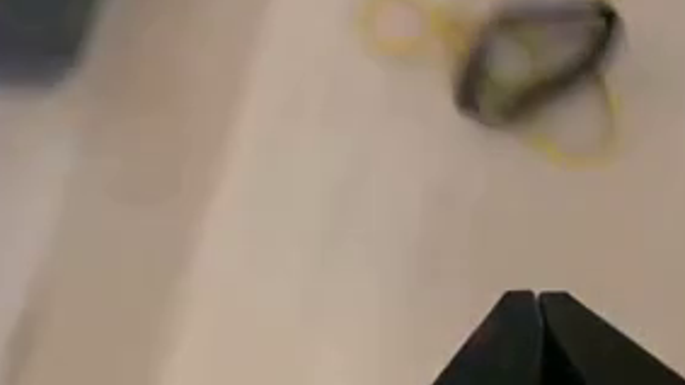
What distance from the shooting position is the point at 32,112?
0.280 metres

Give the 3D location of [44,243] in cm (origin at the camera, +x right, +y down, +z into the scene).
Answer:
(-9.9, 1.7, 27.9)

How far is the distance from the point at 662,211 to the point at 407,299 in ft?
0.286

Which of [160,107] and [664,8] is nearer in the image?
[664,8]

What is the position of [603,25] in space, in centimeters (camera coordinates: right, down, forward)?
(8.5, -5.4, 24.5)

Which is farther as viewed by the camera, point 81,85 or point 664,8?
point 81,85

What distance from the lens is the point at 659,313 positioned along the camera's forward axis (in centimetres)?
24.2

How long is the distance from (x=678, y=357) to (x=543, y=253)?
55mm

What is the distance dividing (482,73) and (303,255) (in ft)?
0.275

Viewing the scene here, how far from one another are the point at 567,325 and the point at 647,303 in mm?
170

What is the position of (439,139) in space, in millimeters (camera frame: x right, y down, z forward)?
(32, -17, 255)

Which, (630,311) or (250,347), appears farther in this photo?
(250,347)

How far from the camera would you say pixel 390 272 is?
25.8 centimetres

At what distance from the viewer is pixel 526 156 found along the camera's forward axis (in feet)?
0.821

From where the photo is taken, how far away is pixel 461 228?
0.254 m

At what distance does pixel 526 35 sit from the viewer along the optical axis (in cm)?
25.0

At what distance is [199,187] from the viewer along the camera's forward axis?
0.884 feet

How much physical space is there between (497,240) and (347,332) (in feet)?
0.190

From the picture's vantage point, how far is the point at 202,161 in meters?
0.269

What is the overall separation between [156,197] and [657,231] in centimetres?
16.6

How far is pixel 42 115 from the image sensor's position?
28.0cm
